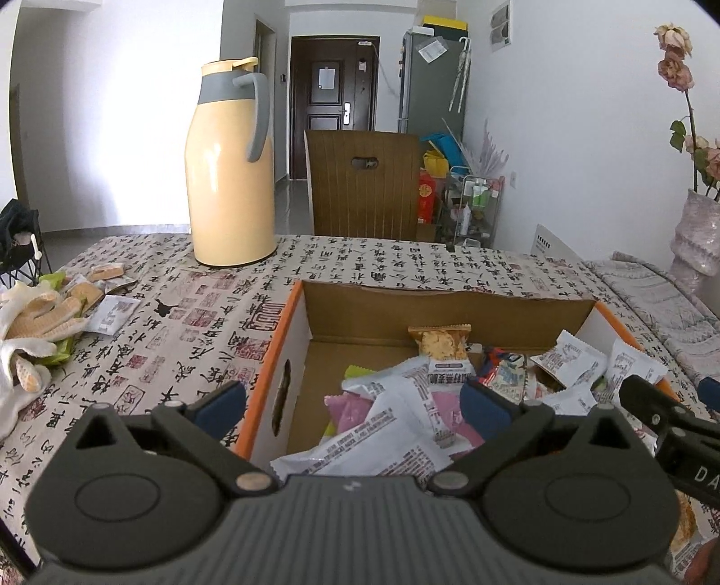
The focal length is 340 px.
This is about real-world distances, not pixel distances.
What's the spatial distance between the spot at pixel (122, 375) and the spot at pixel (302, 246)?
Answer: 0.360 m.
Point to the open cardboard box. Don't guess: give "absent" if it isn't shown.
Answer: (288, 342)
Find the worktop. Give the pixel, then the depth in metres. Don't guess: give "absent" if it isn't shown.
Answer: (360, 270), 0.493 m
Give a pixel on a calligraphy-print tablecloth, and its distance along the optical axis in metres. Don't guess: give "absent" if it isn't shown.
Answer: (189, 315), 0.371 m
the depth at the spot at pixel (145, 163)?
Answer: 2.329 m.
